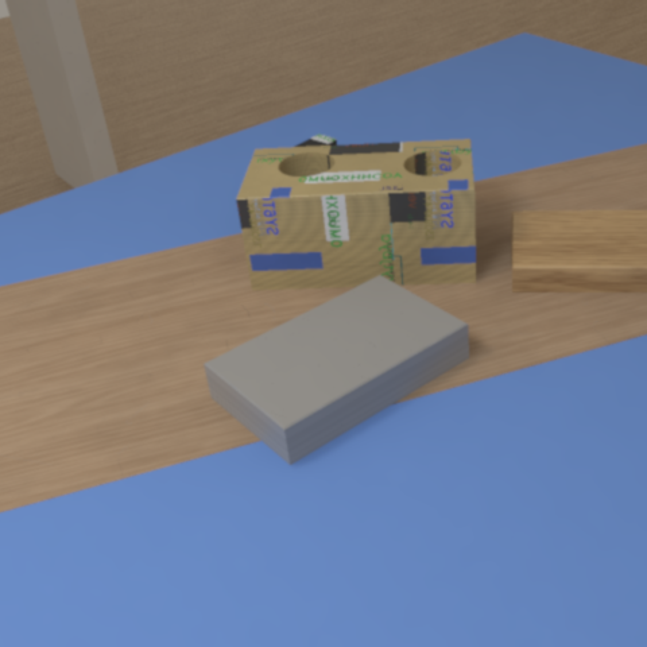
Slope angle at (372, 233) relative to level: 90°
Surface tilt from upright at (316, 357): 90°
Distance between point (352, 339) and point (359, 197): 9 cm
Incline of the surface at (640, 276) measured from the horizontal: 90°
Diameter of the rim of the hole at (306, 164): 3 cm
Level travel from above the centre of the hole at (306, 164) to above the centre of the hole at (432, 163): 7 cm
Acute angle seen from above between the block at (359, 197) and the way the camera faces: 80°
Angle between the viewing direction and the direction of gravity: 56°
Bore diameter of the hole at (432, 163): 3 cm
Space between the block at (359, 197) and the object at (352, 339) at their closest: 2 cm
